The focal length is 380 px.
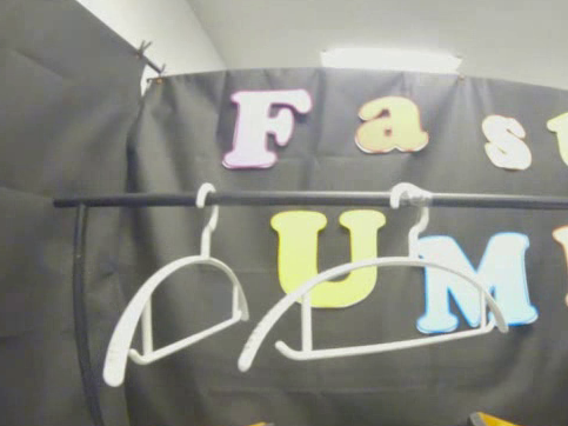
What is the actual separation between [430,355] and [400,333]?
0.135 meters

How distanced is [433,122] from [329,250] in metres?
0.564

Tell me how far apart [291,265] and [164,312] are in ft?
1.366

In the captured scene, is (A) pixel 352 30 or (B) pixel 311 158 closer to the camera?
(B) pixel 311 158

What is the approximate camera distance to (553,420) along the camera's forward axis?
66.6cm

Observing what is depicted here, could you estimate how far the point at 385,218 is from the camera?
108.0cm

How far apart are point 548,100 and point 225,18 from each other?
3359 mm

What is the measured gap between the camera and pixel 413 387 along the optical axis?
0.800 metres

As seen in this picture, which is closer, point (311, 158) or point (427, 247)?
point (427, 247)

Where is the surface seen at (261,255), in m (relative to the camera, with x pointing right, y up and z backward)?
(-0.070, -0.146, -1.130)

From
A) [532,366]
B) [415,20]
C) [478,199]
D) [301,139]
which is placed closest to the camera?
[478,199]

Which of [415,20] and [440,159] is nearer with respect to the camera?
[440,159]

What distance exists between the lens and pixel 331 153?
1189 millimetres

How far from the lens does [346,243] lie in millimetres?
1107

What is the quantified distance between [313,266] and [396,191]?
2.367 ft

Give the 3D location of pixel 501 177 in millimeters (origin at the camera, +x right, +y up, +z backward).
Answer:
(624, 129, -952)

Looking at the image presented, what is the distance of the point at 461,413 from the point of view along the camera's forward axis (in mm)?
747

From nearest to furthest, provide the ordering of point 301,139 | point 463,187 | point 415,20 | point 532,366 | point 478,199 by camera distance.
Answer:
point 478,199 → point 532,366 → point 463,187 → point 301,139 → point 415,20

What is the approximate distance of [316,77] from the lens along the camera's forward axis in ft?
4.206

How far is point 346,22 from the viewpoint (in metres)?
3.093

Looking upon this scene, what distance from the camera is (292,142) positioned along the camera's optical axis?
48.53 inches

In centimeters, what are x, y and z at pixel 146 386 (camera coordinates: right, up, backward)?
(-43.1, -55.0, -93.6)

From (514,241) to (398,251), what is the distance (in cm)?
34.1
